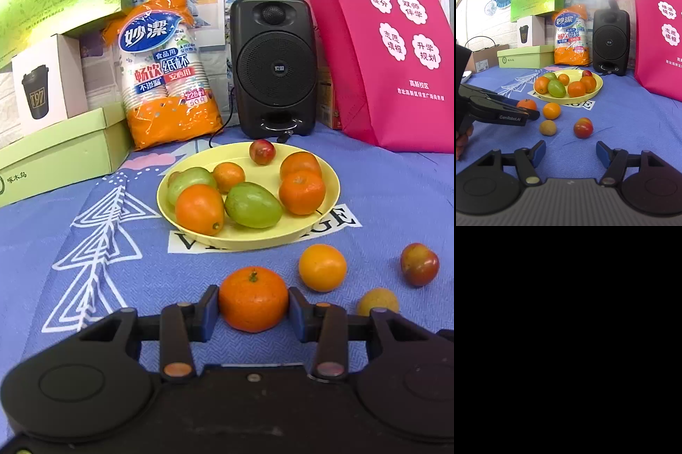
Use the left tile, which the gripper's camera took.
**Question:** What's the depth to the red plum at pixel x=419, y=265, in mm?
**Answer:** 141

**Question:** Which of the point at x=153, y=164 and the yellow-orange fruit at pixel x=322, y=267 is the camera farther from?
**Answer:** point at x=153, y=164

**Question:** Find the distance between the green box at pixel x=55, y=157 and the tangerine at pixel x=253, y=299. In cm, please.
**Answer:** 34.0

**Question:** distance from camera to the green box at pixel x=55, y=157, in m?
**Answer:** 0.302

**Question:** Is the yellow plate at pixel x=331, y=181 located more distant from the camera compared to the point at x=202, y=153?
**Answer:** No.

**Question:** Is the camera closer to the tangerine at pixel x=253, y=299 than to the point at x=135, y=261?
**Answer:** Yes.

